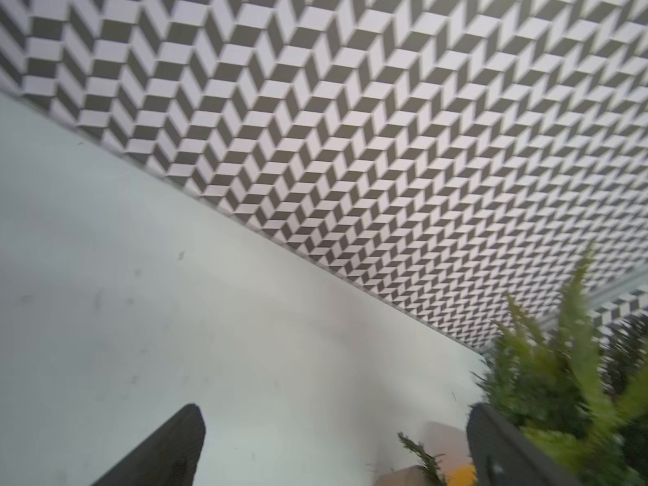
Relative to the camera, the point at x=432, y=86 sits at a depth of 357 mm.
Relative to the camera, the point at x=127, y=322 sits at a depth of 235 mm.
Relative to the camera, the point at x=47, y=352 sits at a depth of 188 mm.
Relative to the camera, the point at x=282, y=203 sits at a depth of 428 mm.
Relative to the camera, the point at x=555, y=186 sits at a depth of 483 mm.
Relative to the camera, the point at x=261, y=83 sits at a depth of 330 mm.
